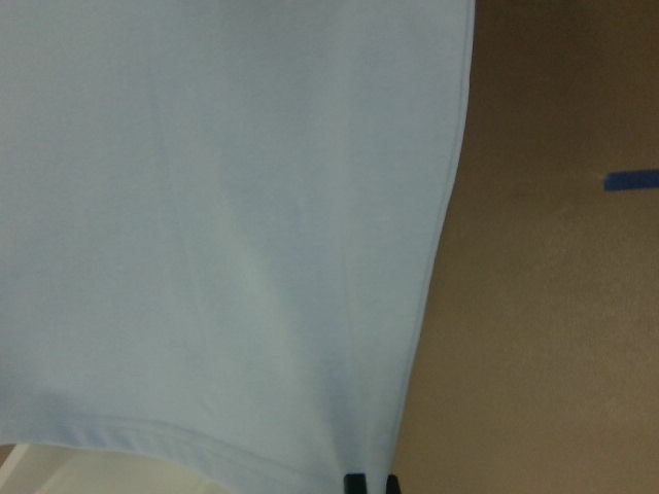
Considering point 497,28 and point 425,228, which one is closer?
point 497,28

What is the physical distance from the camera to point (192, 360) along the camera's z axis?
311mm

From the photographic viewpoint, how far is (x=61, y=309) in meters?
0.323

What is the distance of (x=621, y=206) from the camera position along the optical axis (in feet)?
0.803

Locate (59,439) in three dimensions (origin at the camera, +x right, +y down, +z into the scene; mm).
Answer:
(-186, 133, 325)

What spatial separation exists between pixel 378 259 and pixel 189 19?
17.1 cm

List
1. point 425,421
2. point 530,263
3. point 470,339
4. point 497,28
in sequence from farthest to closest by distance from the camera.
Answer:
1. point 425,421
2. point 470,339
3. point 530,263
4. point 497,28

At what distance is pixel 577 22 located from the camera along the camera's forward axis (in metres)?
0.226

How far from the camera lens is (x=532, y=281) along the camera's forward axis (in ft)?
0.882

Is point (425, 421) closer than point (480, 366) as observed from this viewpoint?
No

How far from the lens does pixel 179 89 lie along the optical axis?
0.278 metres

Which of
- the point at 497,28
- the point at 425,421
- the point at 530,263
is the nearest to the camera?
the point at 497,28

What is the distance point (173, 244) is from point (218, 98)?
9.6 cm

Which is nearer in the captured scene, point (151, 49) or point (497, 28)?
point (497, 28)

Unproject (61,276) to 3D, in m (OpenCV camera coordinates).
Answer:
(-0.181, 0.021, 0.320)

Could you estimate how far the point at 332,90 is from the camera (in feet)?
0.846

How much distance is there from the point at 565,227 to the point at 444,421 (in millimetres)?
147

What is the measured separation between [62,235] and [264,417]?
0.179 meters

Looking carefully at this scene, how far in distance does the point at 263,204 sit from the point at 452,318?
13.3 centimetres

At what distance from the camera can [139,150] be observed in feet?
0.967

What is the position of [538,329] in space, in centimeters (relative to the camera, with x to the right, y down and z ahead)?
(12.0, 4.9, 27.7)

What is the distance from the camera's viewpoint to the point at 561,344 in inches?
10.85

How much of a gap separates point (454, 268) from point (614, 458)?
15.4 centimetres
